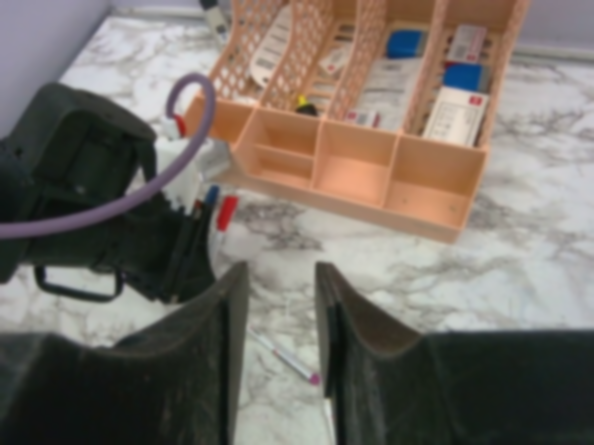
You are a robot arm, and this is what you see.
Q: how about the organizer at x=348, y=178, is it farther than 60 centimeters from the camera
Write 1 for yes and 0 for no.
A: 0
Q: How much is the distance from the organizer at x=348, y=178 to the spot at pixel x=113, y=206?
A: Best guess: 27.4 centimeters.
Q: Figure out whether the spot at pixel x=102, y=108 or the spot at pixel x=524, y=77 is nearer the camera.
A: The spot at pixel x=102, y=108, I think.
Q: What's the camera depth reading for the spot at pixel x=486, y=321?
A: It's 35.6 centimeters away.
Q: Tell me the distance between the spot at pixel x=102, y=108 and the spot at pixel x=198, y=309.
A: That's roughly 19.3 centimeters.
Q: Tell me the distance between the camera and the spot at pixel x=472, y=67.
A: About 45.4 centimeters.
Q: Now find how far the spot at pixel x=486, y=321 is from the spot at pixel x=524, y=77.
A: Looks like 32.1 centimeters.
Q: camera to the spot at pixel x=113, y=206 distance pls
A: Its depth is about 19.8 centimeters.
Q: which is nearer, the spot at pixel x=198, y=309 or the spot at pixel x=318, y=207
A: Looks like the spot at pixel x=198, y=309.
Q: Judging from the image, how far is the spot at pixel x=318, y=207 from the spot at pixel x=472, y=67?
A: roughly 26.4 centimeters
